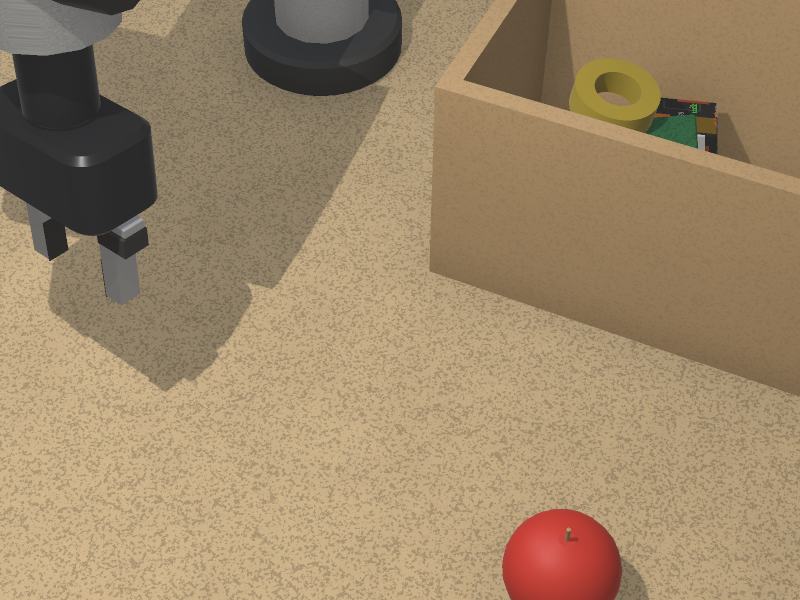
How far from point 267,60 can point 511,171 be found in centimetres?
30.5

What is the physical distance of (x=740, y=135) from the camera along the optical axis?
1006 mm

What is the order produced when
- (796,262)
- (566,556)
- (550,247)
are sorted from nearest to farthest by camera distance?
(566,556), (796,262), (550,247)

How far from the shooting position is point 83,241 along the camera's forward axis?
99.1 centimetres

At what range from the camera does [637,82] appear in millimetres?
906

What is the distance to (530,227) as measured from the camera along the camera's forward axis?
0.90m

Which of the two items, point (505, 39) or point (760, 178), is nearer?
point (760, 178)

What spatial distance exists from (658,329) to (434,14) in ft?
1.32

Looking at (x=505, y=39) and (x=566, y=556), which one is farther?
(x=505, y=39)

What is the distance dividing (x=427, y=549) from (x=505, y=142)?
258 millimetres

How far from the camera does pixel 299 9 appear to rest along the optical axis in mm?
1071

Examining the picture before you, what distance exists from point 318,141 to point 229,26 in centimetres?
17.0

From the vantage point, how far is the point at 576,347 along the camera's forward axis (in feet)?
3.04

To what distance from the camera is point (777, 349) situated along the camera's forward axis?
0.88 metres

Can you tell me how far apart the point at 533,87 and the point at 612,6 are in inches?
3.52

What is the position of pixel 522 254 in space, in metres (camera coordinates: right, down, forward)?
(0.083, -0.031, 0.918)

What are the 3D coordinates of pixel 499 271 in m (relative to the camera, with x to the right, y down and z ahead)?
(0.069, -0.020, 0.940)

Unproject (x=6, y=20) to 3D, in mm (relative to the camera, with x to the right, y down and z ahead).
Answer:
(-193, -137, 663)

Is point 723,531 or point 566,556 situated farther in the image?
point 723,531

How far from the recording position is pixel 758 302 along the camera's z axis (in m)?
0.85

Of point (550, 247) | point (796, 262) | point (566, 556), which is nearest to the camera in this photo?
point (566, 556)

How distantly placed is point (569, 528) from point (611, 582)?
0.04 m

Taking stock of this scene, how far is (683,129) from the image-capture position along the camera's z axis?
90.2 centimetres
